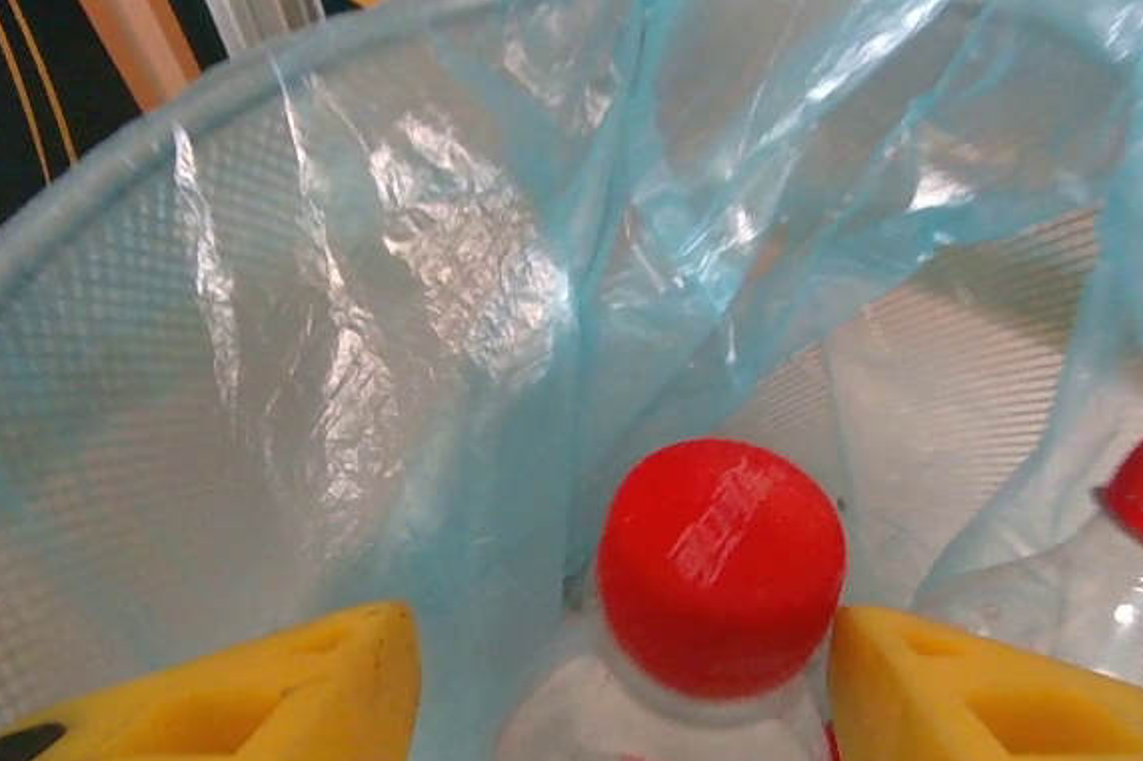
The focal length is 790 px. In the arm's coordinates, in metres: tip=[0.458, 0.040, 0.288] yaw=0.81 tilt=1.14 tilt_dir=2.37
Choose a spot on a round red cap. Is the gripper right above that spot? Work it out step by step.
Round red cap: pixel (722, 546)
Going straight down, the gripper lands at: (621, 643)
Gap right in the picture ≈ 0.011 m
Gap up in the picture ≈ 0.005 m
Picture right, in the arm's axes = (cos(yaw), sin(yaw)) = (cos(0.81), sin(0.81)) = (0.689, 0.724)
Picture up, in the arm's axes = (-sin(yaw), cos(yaw)) = (-0.724, 0.689)
Move = gap right · picture right + gap up · picture up = 0.011 · (0.689, 0.724) + 0.005 · (-0.724, 0.689) = (0.004, 0.011) m
Goal = tip + move = (0.458, 0.040) + (0.004, 0.011) = (0.462, 0.051) m
Distance to move = √(0.004² + 0.011²) = 0.012 m
Lined up (within 0.02 m)? 0.012 < 0.02, so yes
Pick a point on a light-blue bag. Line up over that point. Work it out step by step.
Light-blue bag: pixel (794, 162)
Going straight down, the gripper lands at: (621, 643)
Gap right in the picture ≈ 0.037 m
Gap up in the picture ≈ 0.106 m
Picture right, in the arm's axes = (cos(yaw), sin(yaw)) = (cos(0.81), sin(0.81)) = (0.689, 0.724)
Picture up, in the arm's axes = (-sin(yaw), cos(yaw)) = (-0.724, 0.689)
Move = gap right · picture right + gap up · picture up = 0.037 · (0.689, 0.724) + 0.106 · (-0.724, 0.689) = (-0.051, 0.100) m
Goal = tip + move = (0.458, 0.040) + (-0.051, 0.100) = (0.407, 0.140) m
Distance to move = √((-0.051)² + 0.100²) = 0.112 m
Already lined up (within 0.02 m)? 0.112 ≥ 0.02, so no
